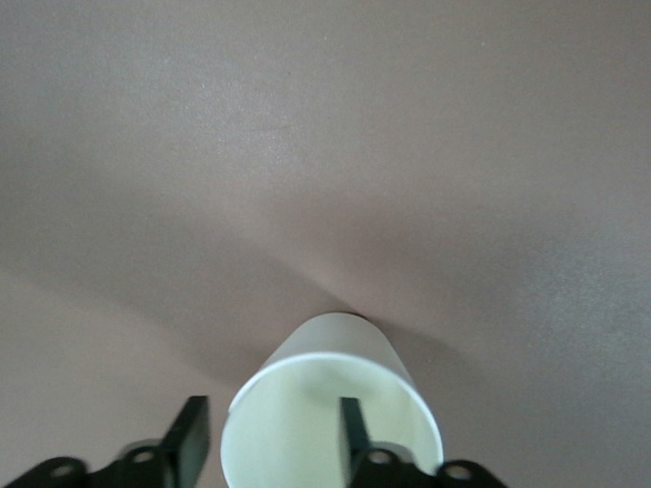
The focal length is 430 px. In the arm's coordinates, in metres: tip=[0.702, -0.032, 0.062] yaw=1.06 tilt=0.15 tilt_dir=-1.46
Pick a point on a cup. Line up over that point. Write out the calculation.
Cup: pixel (329, 377)
Where the gripper would land: (294, 368)
Offset right in the image ≈ 0.019 m
Offset up in the image ≈ -0.004 m
Image right, in the arm's axes = (cos(yaw), sin(yaw)) = (cos(1.06), sin(1.06)) = (0.489, 0.872)
Image up, in the arm's axes = (-sin(yaw), cos(yaw)) = (-0.872, 0.489)
Move = offset right × image right + offset up × image up = 0.019 × (0.489, 0.872) + (-0.004) × (-0.872, 0.489) = (0.013, 0.015) m
Goal = tip + move = (0.702, -0.032) + (0.013, 0.015) = (0.715, -0.017) m
Distance to move = √(0.013² + 0.015²) = 0.01985 m
Lined up before the move (within 0.02 m)? 0.01985 < 0.02, so yes
